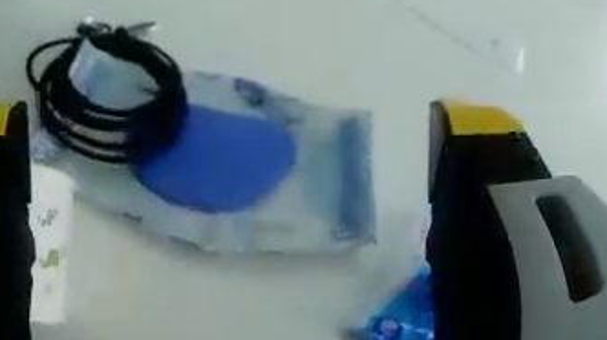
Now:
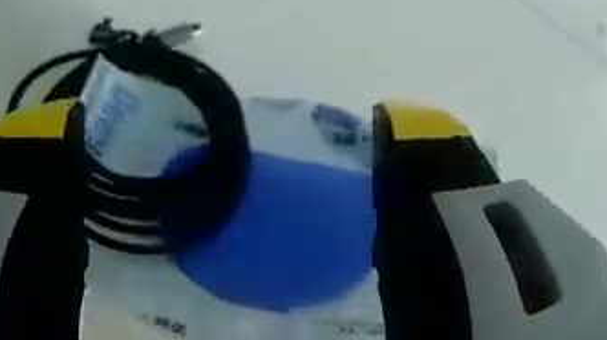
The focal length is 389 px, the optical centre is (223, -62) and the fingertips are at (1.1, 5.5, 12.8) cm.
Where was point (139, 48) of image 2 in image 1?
[113, 37]
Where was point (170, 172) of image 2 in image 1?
[133, 115]
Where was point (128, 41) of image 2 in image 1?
[105, 33]
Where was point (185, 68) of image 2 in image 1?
[144, 51]
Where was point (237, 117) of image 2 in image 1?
[178, 82]
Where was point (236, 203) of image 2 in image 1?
[178, 136]
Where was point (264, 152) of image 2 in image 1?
[198, 105]
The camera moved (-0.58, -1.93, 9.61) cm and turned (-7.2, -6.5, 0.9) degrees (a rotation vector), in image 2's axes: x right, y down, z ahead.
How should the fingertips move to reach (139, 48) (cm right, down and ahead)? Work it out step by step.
Same point in image 1: (113, 37)
Lens distortion: small
Without the rotation = (113, 37) rotated by (7.2, 6.5, -0.9) degrees = (163, -14)
Disparity in y = -14 - 48 = -62 px
Pixels from centre = -14 - (-62) = 48 px
Depth = (focal length * move down - pixels from centre * move ahead) / disparity = (389 * (-1.93) - 48 * 9.61) / (-62) = (-750.77 - 461.28) / (-62) = -1212.05 / (-62) = 19.5 cm
Right of the camera ~ -4.4 cm
Down from the camera ~ 5.8 cm
From the fingertips = (right, down, depth) - fingertips = (-4.4, 5.8, 19.5) - (1.1, 5.5, 12.8) = (-5.5, 0.3, 6.7) cm
Between the fingers? no
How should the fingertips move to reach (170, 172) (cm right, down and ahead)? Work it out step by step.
Same point in image 1: (133, 115)
Lens distortion: too large to triangulate
Estimated depth ~ 15.0 cm
Right of the camera ~ -2.4 cm
Down from the camera ~ 10.5 cm
From the fingertips = (right, down, depth) - fingertips = (-2.4, 10.5, 15.0) - (1.1, 5.5, 12.8) = (-3.5, 5.0, 2.2) cm
Between the fingers? no
